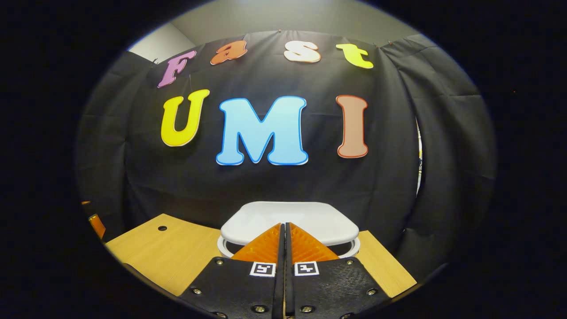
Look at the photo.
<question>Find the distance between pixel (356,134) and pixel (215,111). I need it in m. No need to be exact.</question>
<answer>0.60 metres</answer>
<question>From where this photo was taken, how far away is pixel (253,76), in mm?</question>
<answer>505 millimetres</answer>
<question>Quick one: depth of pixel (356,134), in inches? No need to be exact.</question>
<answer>21 inches</answer>
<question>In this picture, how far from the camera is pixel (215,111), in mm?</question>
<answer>518 millimetres</answer>
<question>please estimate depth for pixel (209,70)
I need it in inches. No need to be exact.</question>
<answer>20 inches</answer>
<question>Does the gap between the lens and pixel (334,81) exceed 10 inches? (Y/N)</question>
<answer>Y</answer>
